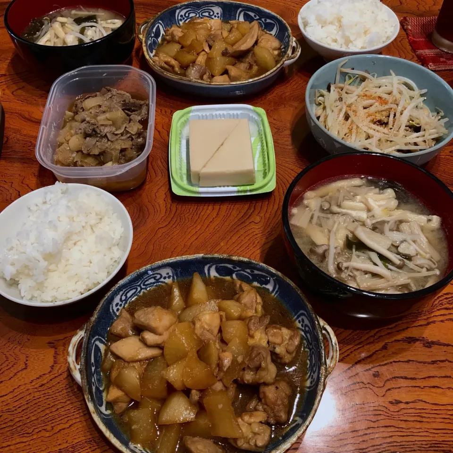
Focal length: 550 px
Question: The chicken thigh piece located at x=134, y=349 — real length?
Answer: Around 3.9 centimeters long.

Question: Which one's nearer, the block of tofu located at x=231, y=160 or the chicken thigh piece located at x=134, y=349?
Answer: The chicken thigh piece is closer.

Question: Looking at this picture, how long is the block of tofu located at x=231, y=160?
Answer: Maybe 7.0 centimeters.

